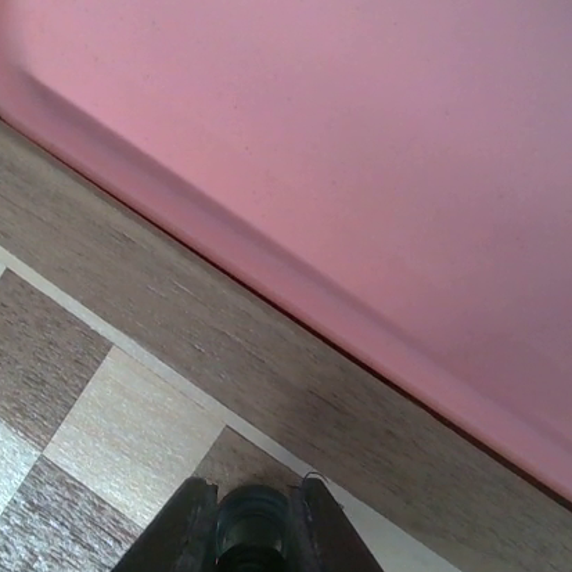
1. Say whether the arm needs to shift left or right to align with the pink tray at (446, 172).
Right.
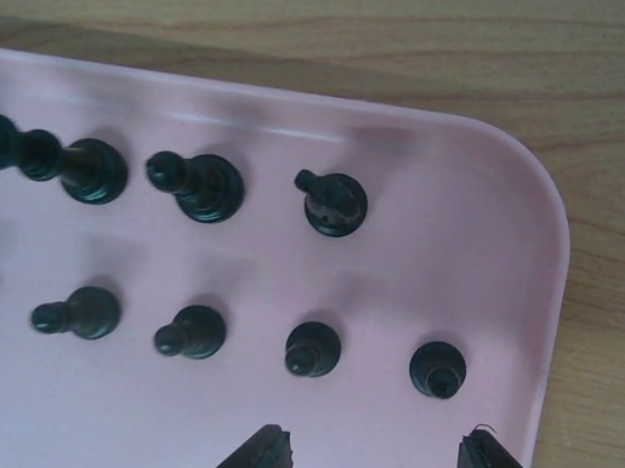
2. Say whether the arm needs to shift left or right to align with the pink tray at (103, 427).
Left.
